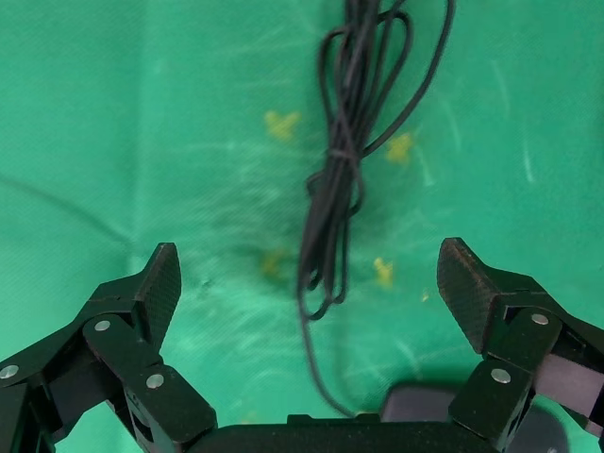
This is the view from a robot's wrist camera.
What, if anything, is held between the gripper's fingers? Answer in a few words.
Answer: Nothing, the gripper is open
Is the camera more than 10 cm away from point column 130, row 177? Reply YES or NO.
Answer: YES
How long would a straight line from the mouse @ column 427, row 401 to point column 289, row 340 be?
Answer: 7.4 cm
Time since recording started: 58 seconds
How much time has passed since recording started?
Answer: 58 seconds have passed since recording started.
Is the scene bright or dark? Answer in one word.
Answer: Bright
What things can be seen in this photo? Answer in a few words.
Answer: Bundled black cable, dark rounded object, green cloth, gripper
